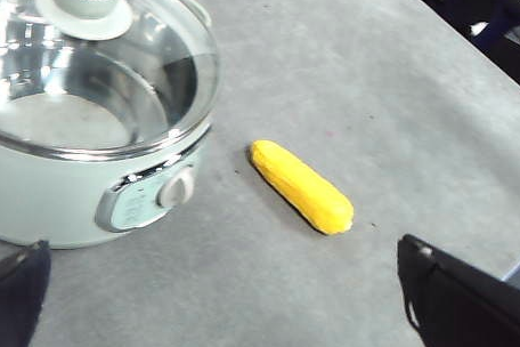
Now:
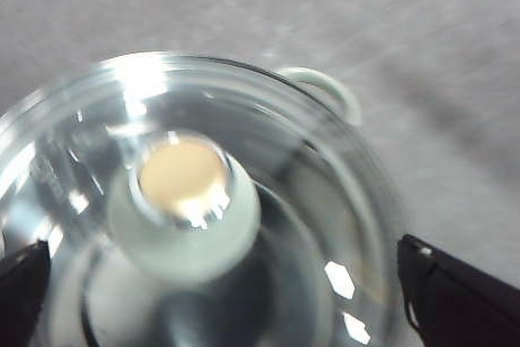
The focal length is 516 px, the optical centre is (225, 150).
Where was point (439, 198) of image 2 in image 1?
[263, 130]
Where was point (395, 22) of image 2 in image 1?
[261, 26]
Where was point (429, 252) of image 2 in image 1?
on the gripper
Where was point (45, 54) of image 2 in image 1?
out of view
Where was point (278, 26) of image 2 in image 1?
hidden
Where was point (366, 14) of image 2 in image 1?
[242, 15]
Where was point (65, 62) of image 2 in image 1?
out of view
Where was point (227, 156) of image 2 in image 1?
out of view
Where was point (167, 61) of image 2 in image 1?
out of view
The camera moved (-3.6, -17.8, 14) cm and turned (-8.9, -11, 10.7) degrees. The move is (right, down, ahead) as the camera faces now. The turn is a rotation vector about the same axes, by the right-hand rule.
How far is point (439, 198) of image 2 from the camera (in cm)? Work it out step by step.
Match in image 1: (263, 130)
Lens distortion: small
Corrected for the turn = (263, 130) rotated by (8.9, 11, -10.7) degrees = (354, 30)
Disparity in y = 30 - 198 = -168 px
Pixels from centre = 30 - 150 = -120 px
Depth = (focal length * move down - pixels from centre * move ahead) / disparity = (516 * (-17.8) - (-120) * 14) / (-168) = (-9184.8 - (-1680)) / (-168) = -7504.8 / (-168) = 44.7 cm
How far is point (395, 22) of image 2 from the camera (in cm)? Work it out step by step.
Match in image 1: (261, 26)
Lens distortion: small
Corrected for the turn = (261, 26) rotated by (8.9, 11, -10.7) degrees = (334, -82)
Disparity in y = -82 - 22 = -104 px
Pixels from centre = -82 - 150 = -232 px
Depth = (focal length * move down - pixels from centre * move ahead) / disparity = (516 * (-17.8) - (-232) * 14) / (-104) = (-9184.8 - (-3248)) / (-104) = -5936.8 / (-104) = 57.1 cm
